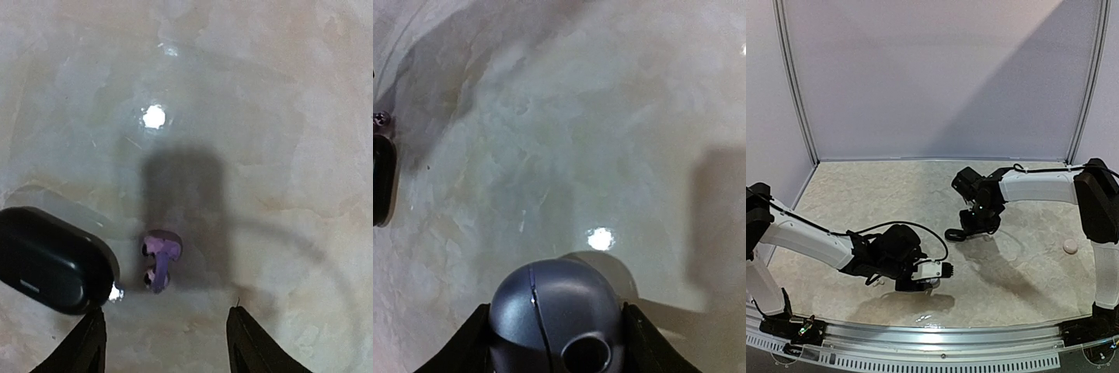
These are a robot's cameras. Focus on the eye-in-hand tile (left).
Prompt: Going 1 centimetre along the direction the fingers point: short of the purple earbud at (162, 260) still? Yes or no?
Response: Yes.

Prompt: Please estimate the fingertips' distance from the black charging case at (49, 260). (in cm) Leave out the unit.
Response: 5

